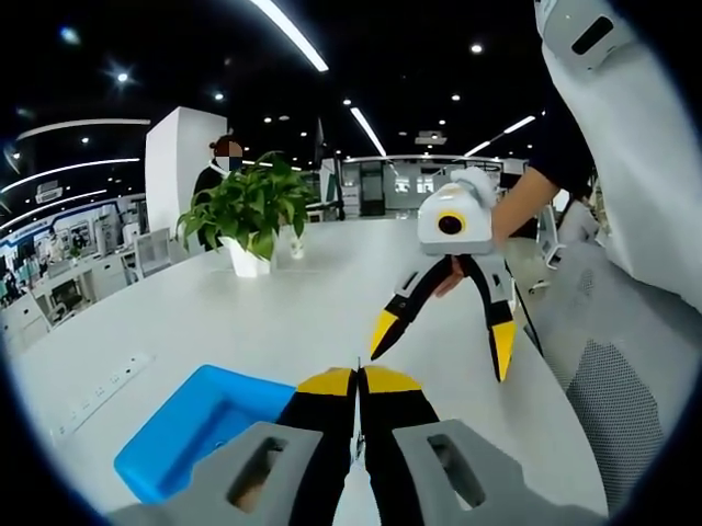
The point at x=403, y=388 lies at roughly 82mm from the camera.
The point at x=349, y=227 is at a depth of 1412mm.
Of the point at x=336, y=286 and the point at x=361, y=458, the camera is closer to the point at x=361, y=458.
Of the point at x=393, y=267 and the point at x=423, y=364, the lower depth value goes to the point at x=423, y=364.
Straight-line distance, the point at x=403, y=388 to the point at x=433, y=241: 171mm.
From the lens, the point at x=433, y=241 is about 224mm away.
